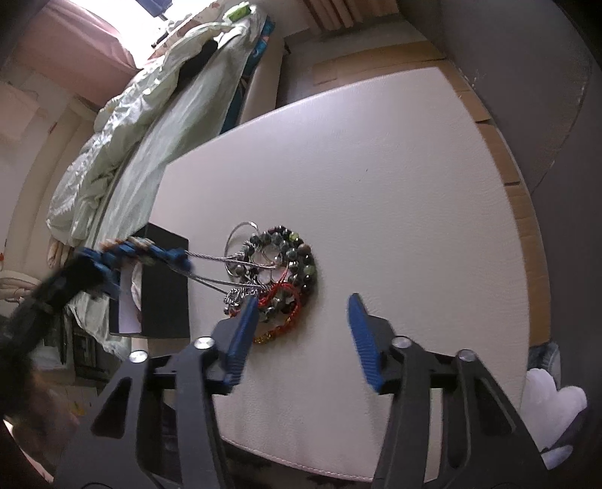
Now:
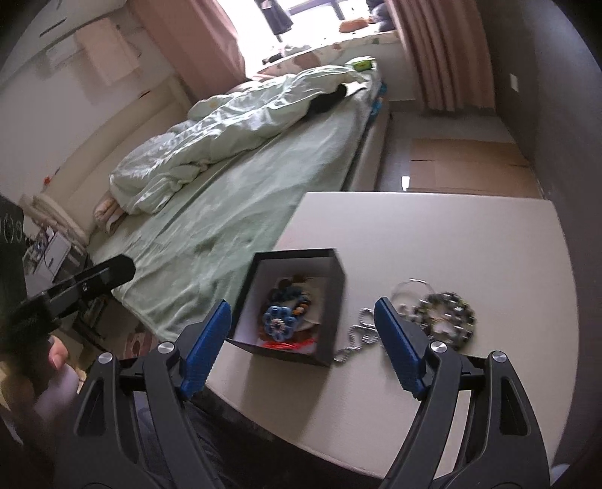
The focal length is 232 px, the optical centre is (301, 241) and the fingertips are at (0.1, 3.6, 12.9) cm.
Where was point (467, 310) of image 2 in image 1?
[301, 247]
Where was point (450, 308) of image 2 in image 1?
[283, 250]
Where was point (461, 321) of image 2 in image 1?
[299, 265]
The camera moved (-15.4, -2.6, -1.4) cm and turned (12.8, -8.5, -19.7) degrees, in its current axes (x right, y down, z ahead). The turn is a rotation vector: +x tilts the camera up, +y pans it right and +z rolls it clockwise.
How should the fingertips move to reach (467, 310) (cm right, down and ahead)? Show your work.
In image 1: (301, 247)
Lens distortion: too large to triangulate
Estimated depth ≈ 18.7 cm
Right of the camera ≈ 17.3 cm
Down from the camera ≈ 7.2 cm
Offset = (right, down, depth) − fingertips = (17.3, 7.2, 18.7) − (0.1, 3.6, 12.9) = (17.2, 3.6, 5.8) cm
If I closed now, would that point be between the fingertips? no
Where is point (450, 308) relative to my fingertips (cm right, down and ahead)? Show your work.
In image 1: (283, 250)
Lens distortion: too large to triangulate
Estimated depth ≈ 19.7 cm
Right of the camera ≈ 15.5 cm
Down from the camera ≈ 7.0 cm
Offset = (right, down, depth) − fingertips = (15.5, 7.0, 19.7) − (0.1, 3.6, 12.9) = (15.4, 3.4, 6.8) cm
If I closed now, would that point be between the fingertips? no
